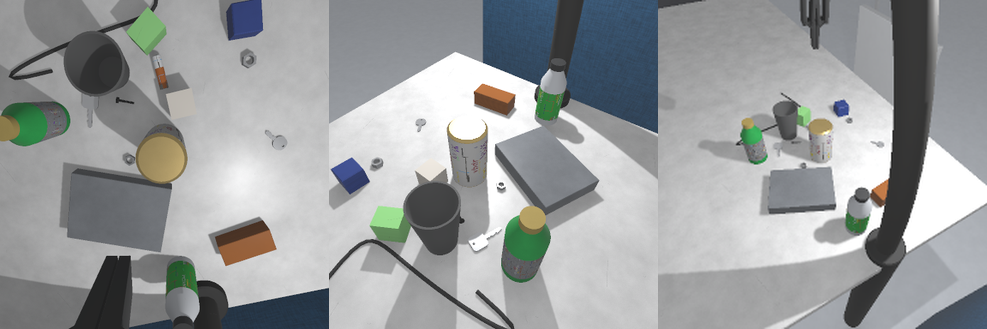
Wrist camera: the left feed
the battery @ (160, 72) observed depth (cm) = 40.7
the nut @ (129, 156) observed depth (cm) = 44.8
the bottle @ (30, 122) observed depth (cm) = 33.5
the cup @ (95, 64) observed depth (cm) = 40.2
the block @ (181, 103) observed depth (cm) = 39.4
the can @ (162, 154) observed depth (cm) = 32.9
